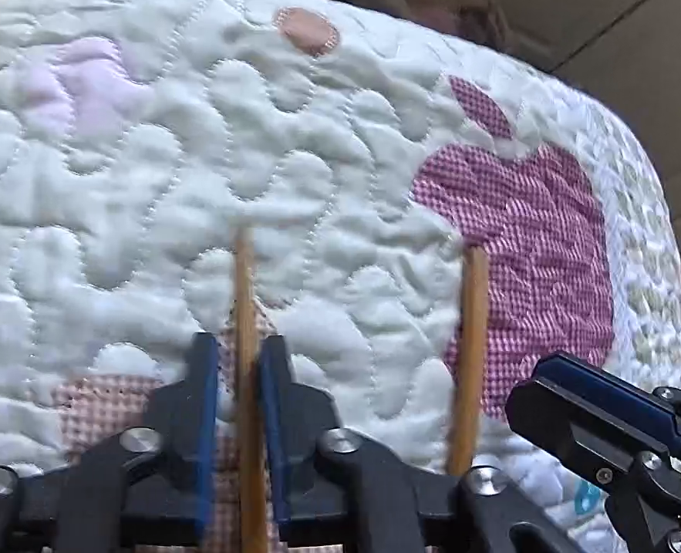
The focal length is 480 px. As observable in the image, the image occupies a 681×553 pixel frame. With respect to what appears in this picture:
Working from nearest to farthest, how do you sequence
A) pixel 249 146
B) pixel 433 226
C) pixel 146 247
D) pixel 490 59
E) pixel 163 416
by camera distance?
pixel 163 416 < pixel 146 247 < pixel 249 146 < pixel 433 226 < pixel 490 59

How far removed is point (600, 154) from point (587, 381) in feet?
0.510

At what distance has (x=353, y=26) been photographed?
0.167m

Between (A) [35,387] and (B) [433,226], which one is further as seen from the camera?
(B) [433,226]

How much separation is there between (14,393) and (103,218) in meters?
0.053

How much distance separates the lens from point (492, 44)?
687 mm

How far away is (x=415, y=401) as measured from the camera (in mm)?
151

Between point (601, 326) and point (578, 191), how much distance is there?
0.215 ft

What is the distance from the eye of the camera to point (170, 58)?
0.431ft

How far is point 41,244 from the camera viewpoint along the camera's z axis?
4.16 inches

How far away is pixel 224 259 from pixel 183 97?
0.052 m

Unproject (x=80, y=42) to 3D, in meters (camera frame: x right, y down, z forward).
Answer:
(-0.078, -0.073, 0.119)

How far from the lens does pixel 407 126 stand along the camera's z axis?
6.64 inches

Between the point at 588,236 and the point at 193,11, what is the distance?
200 mm

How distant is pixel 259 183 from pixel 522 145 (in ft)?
0.413

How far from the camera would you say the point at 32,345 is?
100 mm

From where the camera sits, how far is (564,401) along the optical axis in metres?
0.122

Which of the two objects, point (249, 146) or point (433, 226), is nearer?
point (249, 146)

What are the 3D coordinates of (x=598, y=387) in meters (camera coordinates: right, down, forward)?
(0.084, 0.036, 0.134)

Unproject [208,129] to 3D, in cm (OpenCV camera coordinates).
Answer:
(-3.9, -4.4, 13.4)

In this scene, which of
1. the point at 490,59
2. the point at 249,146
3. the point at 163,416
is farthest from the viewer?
the point at 490,59

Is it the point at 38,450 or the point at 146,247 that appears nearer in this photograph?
the point at 38,450

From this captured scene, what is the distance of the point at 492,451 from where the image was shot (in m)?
0.160
